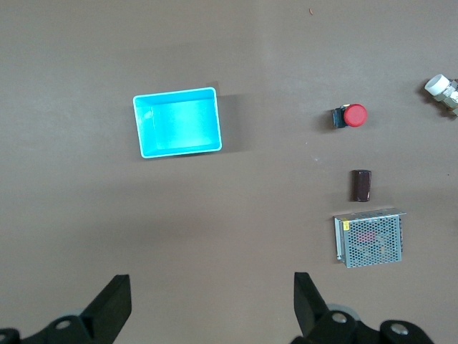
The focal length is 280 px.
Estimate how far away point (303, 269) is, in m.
0.59
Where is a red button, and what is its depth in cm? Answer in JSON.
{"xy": [355, 114], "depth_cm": 46.8}
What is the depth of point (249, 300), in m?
0.61
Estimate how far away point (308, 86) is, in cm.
53.4
